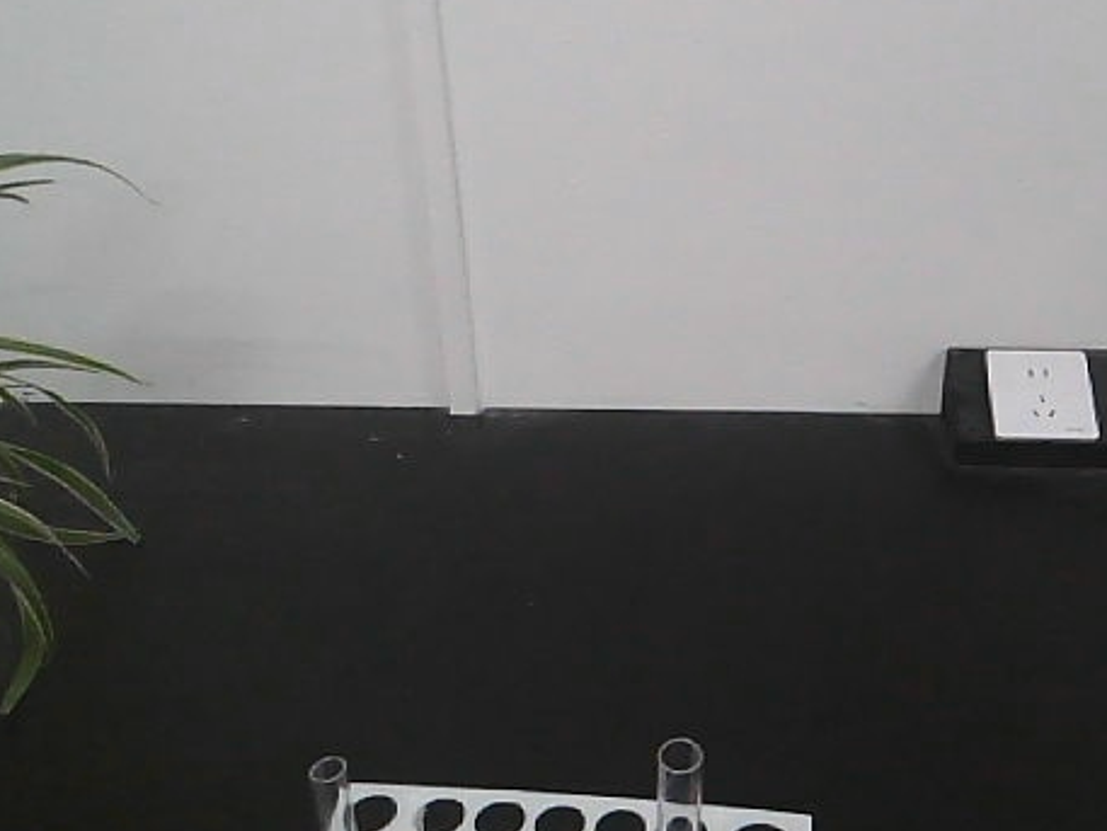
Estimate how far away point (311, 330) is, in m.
1.07
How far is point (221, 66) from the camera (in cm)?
98.2
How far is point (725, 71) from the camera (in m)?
0.96
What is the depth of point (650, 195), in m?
1.01
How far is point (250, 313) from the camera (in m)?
1.07
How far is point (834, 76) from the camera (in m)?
0.96
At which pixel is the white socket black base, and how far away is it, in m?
(1001, 408), 0.997 m
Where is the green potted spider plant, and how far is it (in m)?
(8, 466), 0.887 m
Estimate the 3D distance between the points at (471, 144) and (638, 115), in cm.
14.1
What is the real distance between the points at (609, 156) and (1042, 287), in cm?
38.7
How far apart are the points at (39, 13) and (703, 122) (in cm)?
53.9
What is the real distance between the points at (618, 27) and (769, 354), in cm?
31.1
